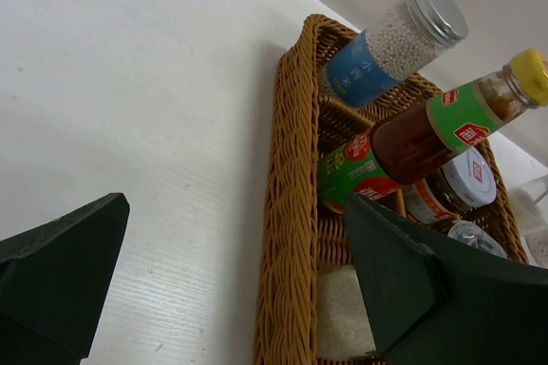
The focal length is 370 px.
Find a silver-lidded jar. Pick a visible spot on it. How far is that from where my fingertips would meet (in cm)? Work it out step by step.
Where the fingertips would meet: at (233, 201), depth ~ 14.9 cm
Silver-lidded jar: at (425, 24), depth ~ 28.6 cm
Forward = object depth - fingertip depth = 28.6 - 14.9 = 13.7 cm
Right of the fingertips ~ 14.4 cm
Down from the fingertips ~ -12.2 cm
Distance = sqrt(forward**2 + right**2 + down**2) = sqrt(13.7**2 + 14.4**2 + (-12.2)**2) = 23.3 cm
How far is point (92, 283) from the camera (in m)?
0.119
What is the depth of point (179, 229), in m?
0.262
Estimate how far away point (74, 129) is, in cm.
25.4
